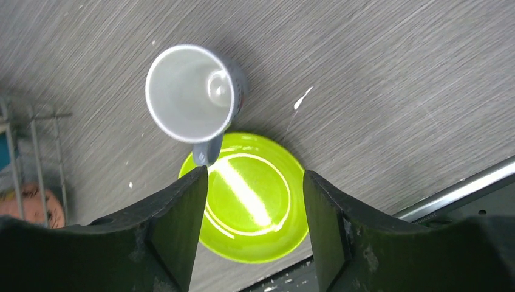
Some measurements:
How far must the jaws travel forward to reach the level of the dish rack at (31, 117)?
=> It's 15.7 centimeters.
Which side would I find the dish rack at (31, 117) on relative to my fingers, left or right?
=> left
